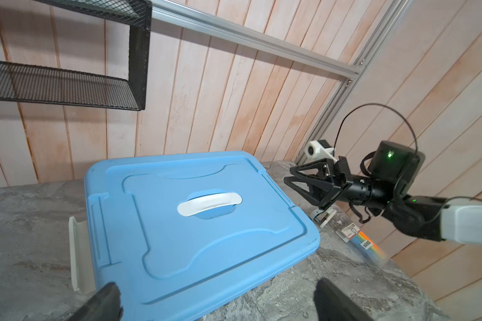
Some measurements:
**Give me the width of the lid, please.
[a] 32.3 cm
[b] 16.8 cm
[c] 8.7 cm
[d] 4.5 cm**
[a] 32.3 cm

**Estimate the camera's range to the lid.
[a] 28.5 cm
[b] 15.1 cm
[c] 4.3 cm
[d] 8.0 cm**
[a] 28.5 cm

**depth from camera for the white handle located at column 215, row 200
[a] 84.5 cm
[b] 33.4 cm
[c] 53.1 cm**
[b] 33.4 cm

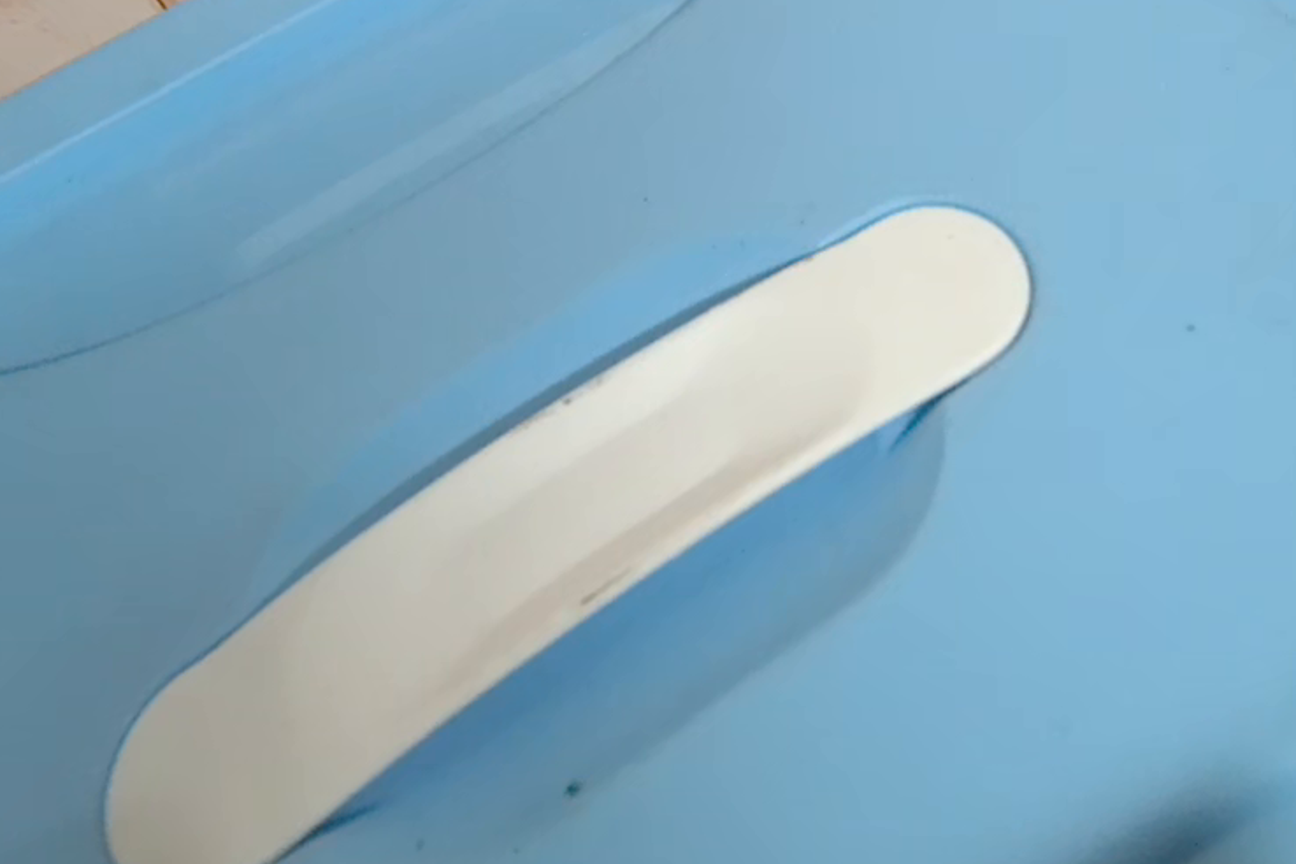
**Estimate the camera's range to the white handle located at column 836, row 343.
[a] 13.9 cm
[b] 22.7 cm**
[a] 13.9 cm

